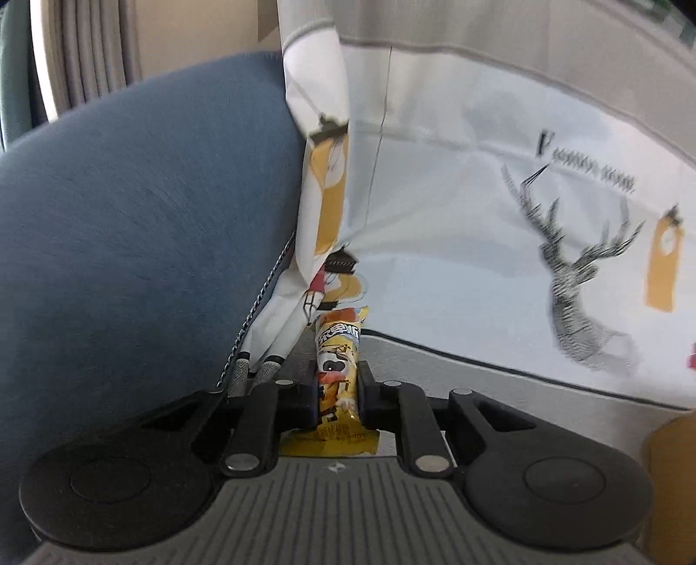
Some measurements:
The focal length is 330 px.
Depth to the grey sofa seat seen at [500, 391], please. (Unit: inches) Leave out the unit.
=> 8.0
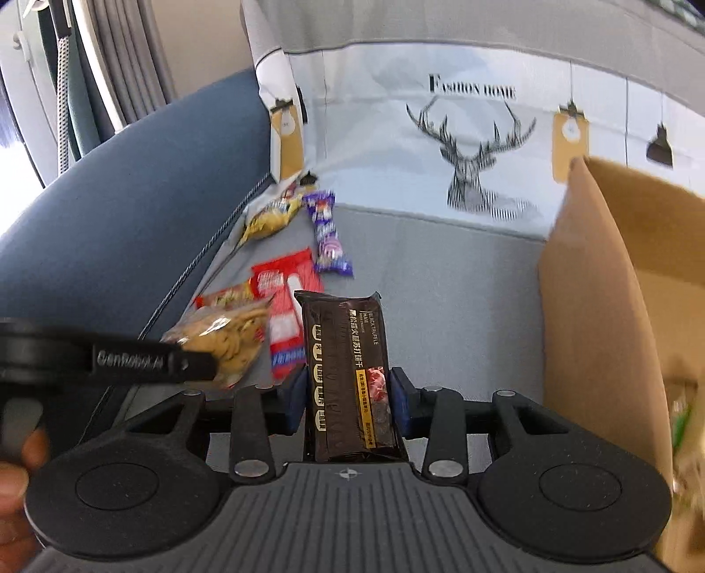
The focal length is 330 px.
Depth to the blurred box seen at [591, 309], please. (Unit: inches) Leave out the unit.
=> 6.3
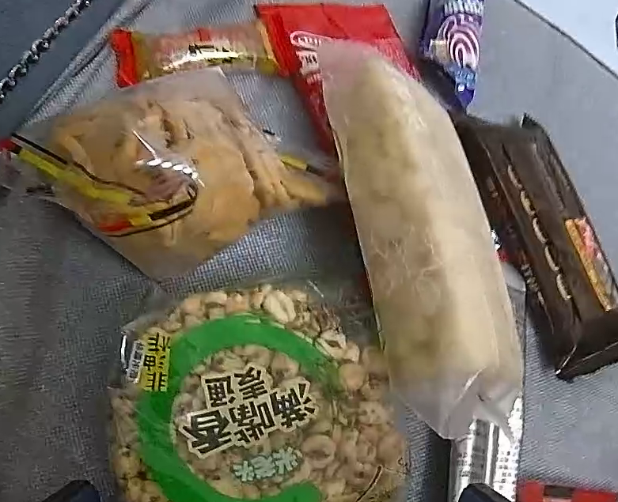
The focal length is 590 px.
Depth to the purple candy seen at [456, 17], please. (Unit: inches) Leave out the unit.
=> 10.0
